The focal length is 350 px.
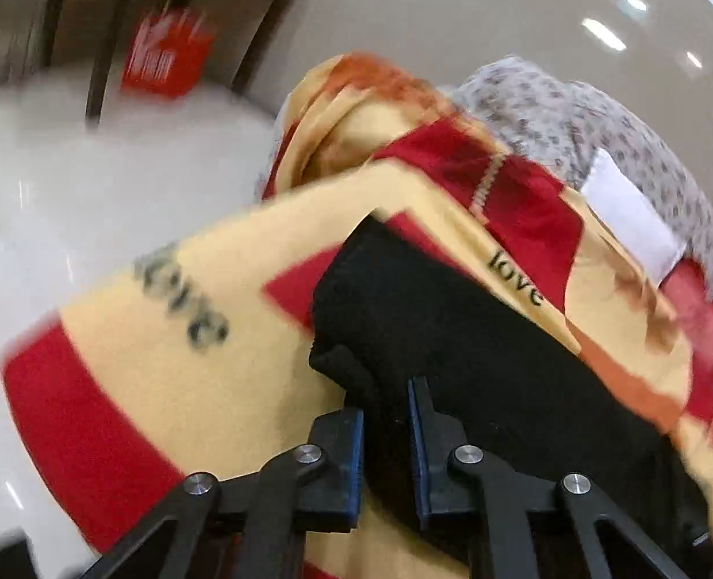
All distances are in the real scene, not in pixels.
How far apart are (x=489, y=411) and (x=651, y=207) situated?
3.497 feet

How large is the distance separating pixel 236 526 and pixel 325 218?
7.28 inches

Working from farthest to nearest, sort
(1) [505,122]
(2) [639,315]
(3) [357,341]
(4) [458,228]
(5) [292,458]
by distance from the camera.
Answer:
(1) [505,122], (2) [639,315], (4) [458,228], (3) [357,341], (5) [292,458]

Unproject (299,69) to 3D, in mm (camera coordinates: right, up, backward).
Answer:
(-271, 989, -1360)

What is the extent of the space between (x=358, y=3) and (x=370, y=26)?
0.133 m

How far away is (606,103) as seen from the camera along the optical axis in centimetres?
76.5

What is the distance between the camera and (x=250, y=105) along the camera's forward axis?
58.43 inches

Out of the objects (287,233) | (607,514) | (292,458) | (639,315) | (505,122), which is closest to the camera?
(607,514)

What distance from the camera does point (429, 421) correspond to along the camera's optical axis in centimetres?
8.9

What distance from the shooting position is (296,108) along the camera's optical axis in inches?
17.90

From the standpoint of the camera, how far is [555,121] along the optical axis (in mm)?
815

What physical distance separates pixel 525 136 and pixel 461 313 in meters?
0.901

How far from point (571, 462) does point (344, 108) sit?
1.501ft

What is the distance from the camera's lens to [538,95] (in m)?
0.811

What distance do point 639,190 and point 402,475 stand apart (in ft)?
3.645

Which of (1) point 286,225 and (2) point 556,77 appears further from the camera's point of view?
(2) point 556,77

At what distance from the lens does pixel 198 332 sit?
132 millimetres

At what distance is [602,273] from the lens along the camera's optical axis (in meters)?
0.341

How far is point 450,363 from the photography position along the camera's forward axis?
15.5 cm

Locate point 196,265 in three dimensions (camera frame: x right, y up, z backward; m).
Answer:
(-0.074, 0.012, -0.153)

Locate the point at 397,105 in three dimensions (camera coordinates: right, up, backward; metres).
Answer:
(0.053, 0.262, -0.454)

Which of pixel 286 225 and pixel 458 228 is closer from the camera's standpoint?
pixel 286 225

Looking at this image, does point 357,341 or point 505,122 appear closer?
point 357,341
